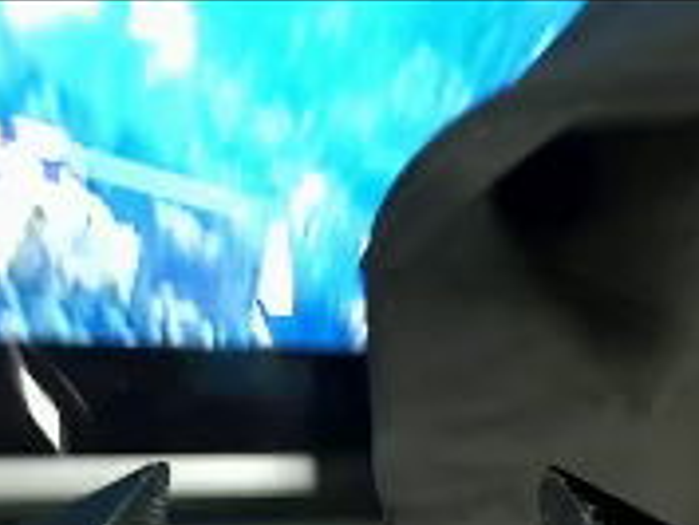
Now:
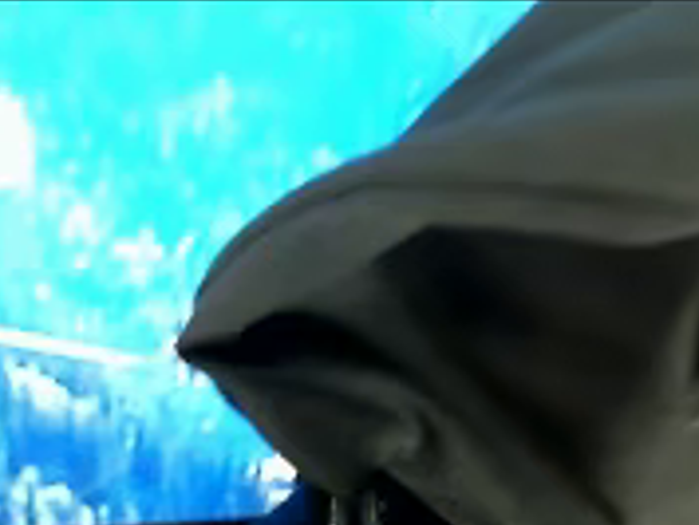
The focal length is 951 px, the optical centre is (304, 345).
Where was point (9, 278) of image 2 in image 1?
[157, 138]
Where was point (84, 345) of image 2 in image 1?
[212, 198]
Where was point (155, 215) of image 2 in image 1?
[273, 91]
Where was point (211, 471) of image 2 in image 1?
[307, 313]
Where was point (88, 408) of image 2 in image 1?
[212, 251]
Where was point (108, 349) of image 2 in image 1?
[230, 202]
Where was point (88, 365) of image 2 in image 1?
[214, 214]
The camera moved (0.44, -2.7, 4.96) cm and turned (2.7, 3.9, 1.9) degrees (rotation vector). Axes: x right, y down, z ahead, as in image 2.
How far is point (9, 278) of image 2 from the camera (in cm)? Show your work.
Match in image 1: (157, 138)
Lens distortion: small
Corrected for the turn = (157, 138) rotated by (-2.7, -3.9, -1.9) degrees = (85, 188)
Shift in y = 188 - 278 = -90 px
Pixels from centre = 188 - 345 = -157 px
Depth = (focal length · move down - pixels from centre · move ahead) / shift = (951 · (-2.7) - (-157) · 4.96) / (-90) = (-2567.7 - (-778.72)) / (-90) = -1788.98 / (-90) = 19.9 cm
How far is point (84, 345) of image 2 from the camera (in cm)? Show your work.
Match in image 1: (212, 198)
Lens distortion: small
Corrected for the turn = (212, 198) rotated by (-2.7, -3.9, -1.9) degrees = (143, 247)
Shift in y = 247 - 345 = -98 px
Pixels from centre = 247 - 345 = -98 px
Depth = (focal length · move down - pixels from centre · move ahead) / shift = (951 · (-2.7) - (-98) · 4.96) / (-98) = (-2567.7 - (-486.08)) / (-98) = -2081.62 / (-98) = 21.2 cm
